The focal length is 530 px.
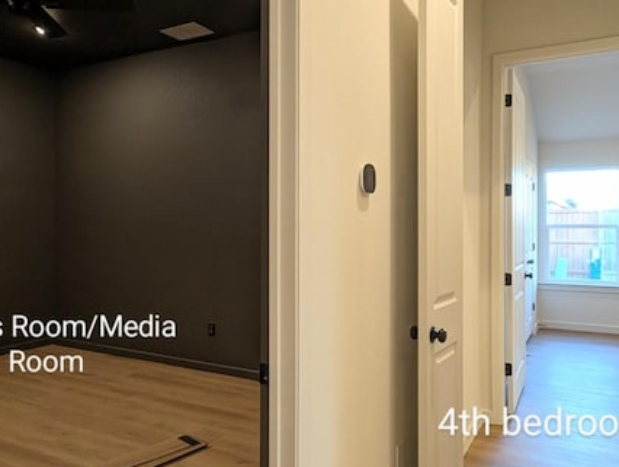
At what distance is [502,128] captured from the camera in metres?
3.56

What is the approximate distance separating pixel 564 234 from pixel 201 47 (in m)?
5.31

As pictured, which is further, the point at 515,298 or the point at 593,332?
the point at 593,332

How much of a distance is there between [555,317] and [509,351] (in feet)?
13.3

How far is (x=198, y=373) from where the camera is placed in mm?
4921

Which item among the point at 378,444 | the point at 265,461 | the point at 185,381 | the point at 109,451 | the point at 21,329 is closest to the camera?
the point at 265,461

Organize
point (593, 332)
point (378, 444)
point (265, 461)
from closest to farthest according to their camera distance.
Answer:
point (265, 461), point (378, 444), point (593, 332)

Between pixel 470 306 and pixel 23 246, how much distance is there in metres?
4.64

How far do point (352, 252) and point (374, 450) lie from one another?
0.76 meters

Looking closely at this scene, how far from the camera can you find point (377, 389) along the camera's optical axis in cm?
200

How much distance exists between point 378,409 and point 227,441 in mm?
1672

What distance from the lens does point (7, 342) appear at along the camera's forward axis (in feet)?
18.4

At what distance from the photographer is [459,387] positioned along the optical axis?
7.97 ft

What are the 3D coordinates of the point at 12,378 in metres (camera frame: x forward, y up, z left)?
(4.76, -1.27, 2.59)

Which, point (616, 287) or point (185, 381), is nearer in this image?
point (185, 381)

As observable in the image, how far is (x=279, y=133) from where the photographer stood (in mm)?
1472

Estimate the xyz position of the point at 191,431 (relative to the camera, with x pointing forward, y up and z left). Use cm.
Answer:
(352, -129, 77)

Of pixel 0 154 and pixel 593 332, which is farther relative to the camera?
pixel 593 332

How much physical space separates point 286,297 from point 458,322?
118 centimetres

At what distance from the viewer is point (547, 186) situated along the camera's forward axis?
23.6ft

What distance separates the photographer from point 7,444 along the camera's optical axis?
3327mm

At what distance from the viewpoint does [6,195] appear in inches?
217

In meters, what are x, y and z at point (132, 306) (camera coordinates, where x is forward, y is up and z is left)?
(5.45, -0.73, 1.78)
